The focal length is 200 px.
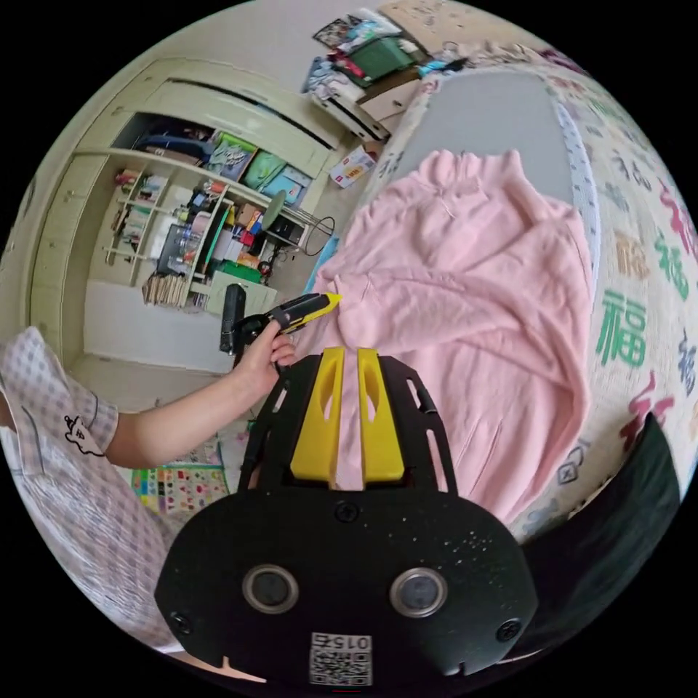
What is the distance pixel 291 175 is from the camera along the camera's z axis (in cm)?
168.1

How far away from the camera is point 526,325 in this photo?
0.207 m

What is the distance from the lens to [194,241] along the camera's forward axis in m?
1.466
